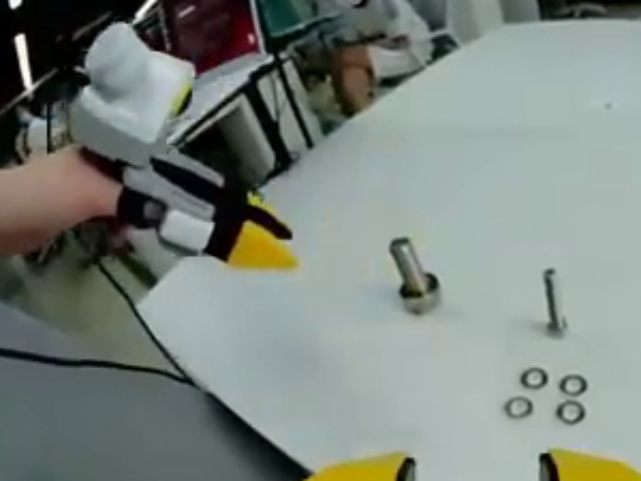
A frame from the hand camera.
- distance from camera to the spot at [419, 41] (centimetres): 229.8
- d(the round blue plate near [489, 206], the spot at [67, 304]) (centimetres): no round blue plate visible
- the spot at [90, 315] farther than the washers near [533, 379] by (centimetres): 244.9
